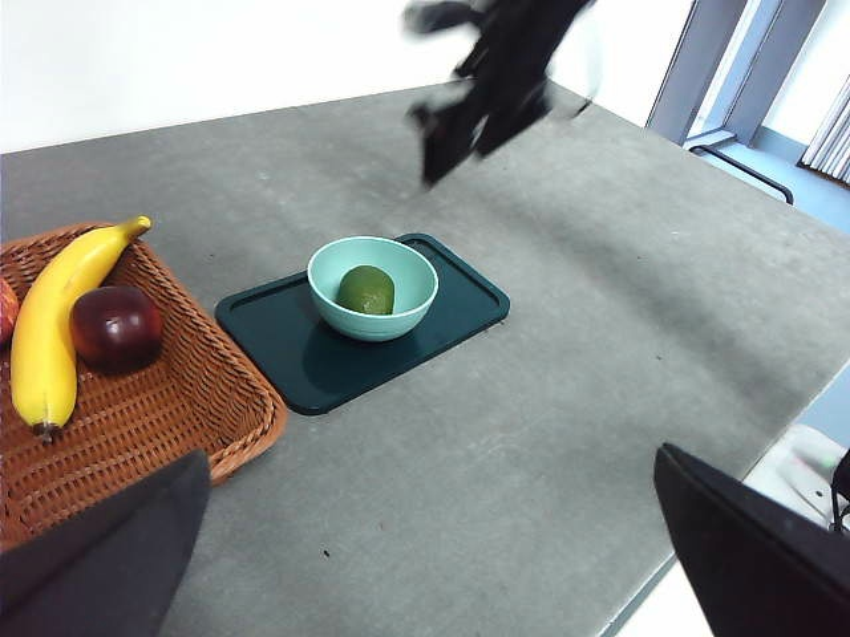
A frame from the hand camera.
**Question:** From which side should air be blown at the dark red apple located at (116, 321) to move it away from the photo's middle, left or right?
1. left
2. right
**Answer:** 2

**Question:** Scanning sideways across the image, starting from which edge, left or right, would the dark red apple turn up sooner?
1. left
2. right
**Answer:** 1

**Question:** If air were blown at the yellow banana from the outside inward toward the photo's middle, which way would the yellow banana be pushed, left or right?
1. left
2. right
**Answer:** 2

